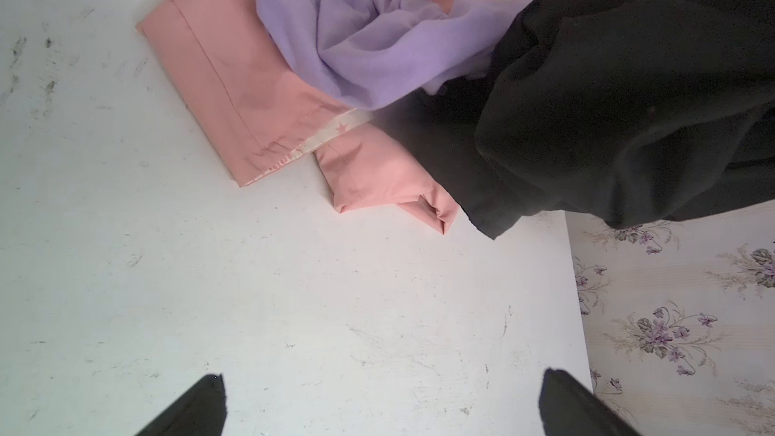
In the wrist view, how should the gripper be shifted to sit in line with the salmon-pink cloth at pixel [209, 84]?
left by 5.2 inches, then up by 2.1 inches
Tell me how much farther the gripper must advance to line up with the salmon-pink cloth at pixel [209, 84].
7.9 inches
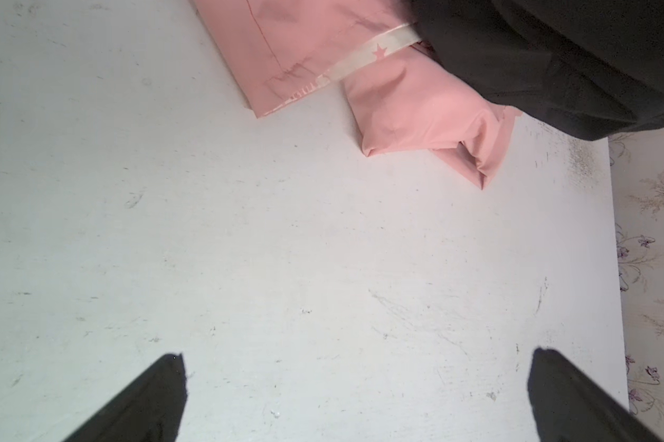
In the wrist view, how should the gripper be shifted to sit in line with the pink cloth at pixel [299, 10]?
left by 1.4 inches, then up by 2.8 inches
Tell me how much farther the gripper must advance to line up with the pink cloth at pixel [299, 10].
7.3 inches
